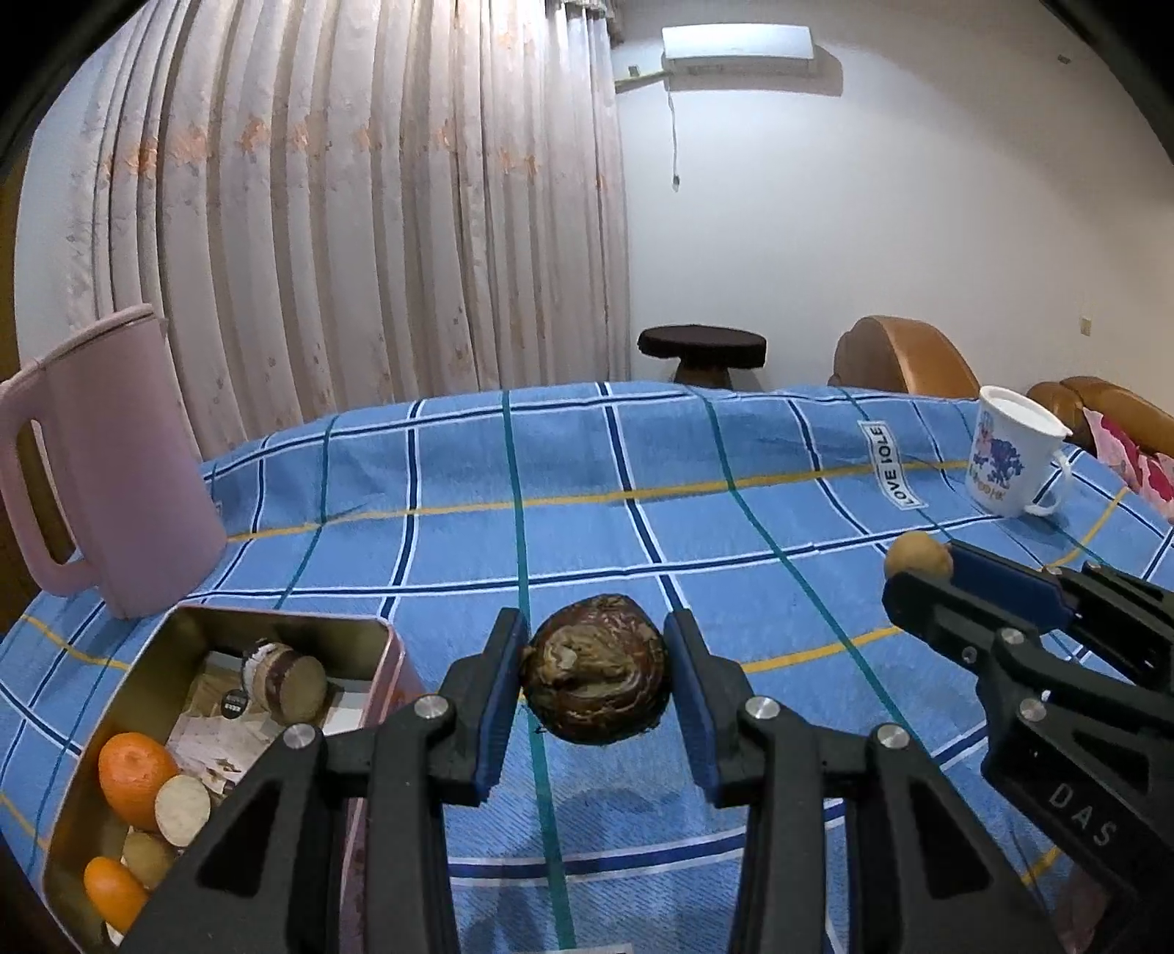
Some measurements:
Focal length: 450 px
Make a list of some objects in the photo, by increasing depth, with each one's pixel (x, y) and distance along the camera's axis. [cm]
- brown leather chair: [899, 355], 104.1 cm
- black round stool: [706, 354], 189.7 cm

